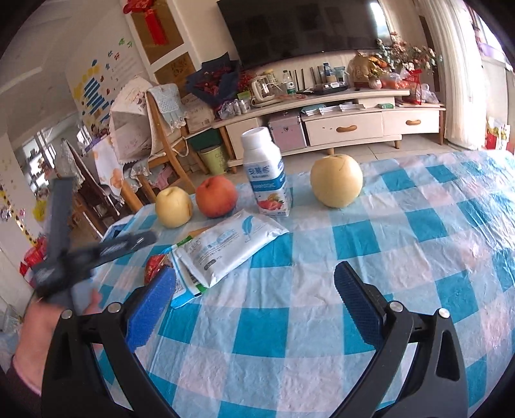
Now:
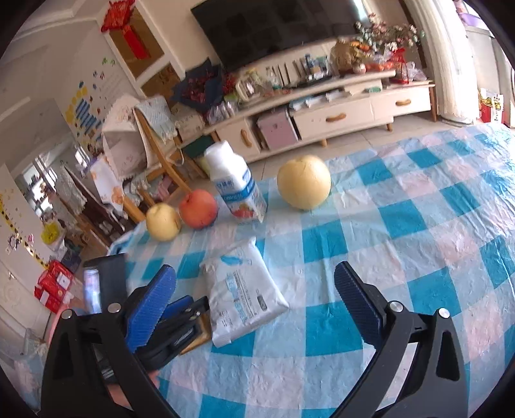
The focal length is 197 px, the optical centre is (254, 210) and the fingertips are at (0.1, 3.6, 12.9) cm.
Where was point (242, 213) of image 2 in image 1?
[269, 205]
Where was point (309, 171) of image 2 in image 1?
[347, 169]
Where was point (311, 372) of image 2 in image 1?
[350, 371]
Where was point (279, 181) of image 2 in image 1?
[313, 176]
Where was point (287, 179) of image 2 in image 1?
[324, 174]
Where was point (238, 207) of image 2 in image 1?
[267, 197]
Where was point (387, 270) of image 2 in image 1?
[417, 270]
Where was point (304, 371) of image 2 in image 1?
[343, 370]
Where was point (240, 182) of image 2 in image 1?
[275, 170]
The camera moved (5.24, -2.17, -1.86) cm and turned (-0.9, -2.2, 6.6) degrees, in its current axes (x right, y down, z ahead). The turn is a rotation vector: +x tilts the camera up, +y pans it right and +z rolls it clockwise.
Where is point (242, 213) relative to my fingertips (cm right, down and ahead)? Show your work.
Match in image 1: (269, 205)
Lens distortion: small
Without the rotation = (269, 205) rotated by (0.9, 2.2, -6.6) degrees = (276, 200)
Parallax in x = 276 − 242 = 34 px
Pixels from centre = 276 − 254 = 22 px
Depth = (focal length × move right − pixels from centre × move ahead) / parallax = (197 × 5.24 − 22 × (-1.86)) / 34 = (1032.28 − (-40.92)) / 34 = 1073.2 / 34 = 31.6 cm
Right of the camera = (x − centre x) × depth / focal length = (242 − 254) × 31.6 / 197 = -1.9 cm
Down from the camera = (y − centre y) × depth / focal length = (213 − 210) × 31.6 / 197 = 0.5 cm
Offset = (right, down, depth) − fingertips = (-1.9, 0.5, 31.6) − (0.1, 3.6, 12.9) = (-2.0, -3.1, 18.7) cm
Between the fingers? no
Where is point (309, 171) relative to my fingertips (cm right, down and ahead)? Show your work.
Match in image 1: (347, 169)
Lens distortion: too large to triangulate
Depth ≈ 25.2 cm
Right of the camera ≈ 7.3 cm
Down from the camera ≈ -5.1 cm
Offset = (right, down, depth) − fingertips = (7.3, -5.1, 25.2) − (0.1, 3.6, 12.9) = (7.2, -8.7, 12.3) cm
Between the fingers? no
